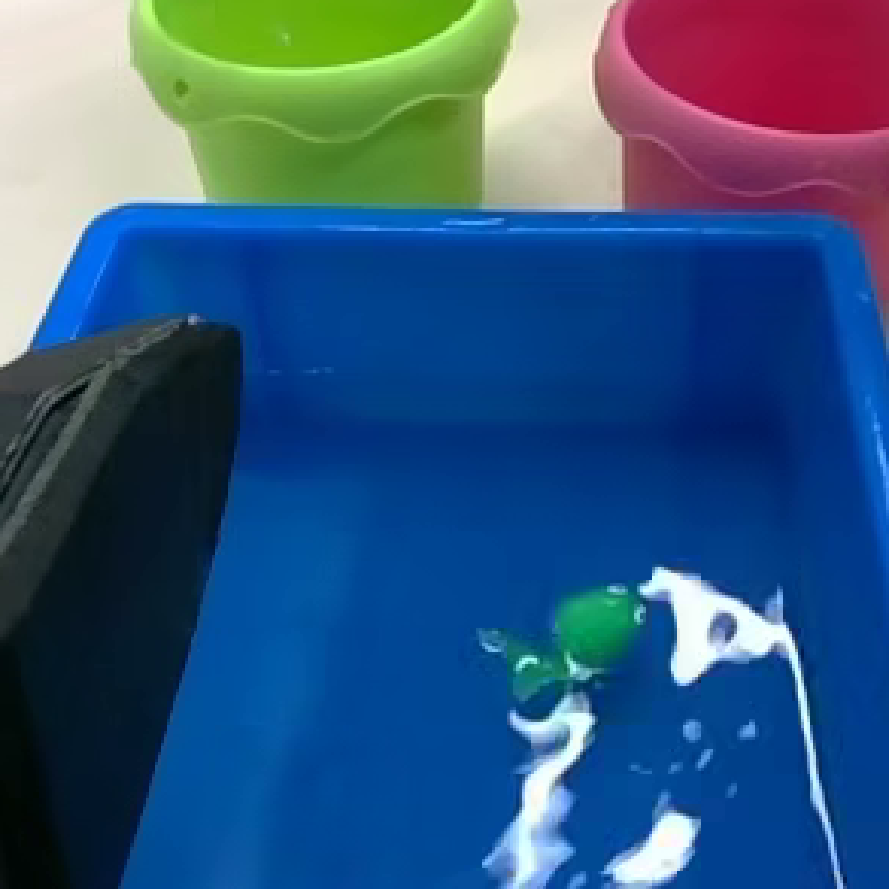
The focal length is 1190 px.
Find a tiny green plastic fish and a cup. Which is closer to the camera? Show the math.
Tiny green plastic fish: at (593, 623), depth: about 26.5 cm
Cup: at (338, 119), depth: about 30.8 cm
Comparison: 26.5 < 30.8
Closer: tiny green plastic fish
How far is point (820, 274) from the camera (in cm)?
28.1
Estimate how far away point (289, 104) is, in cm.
30.5
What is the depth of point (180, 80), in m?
0.312
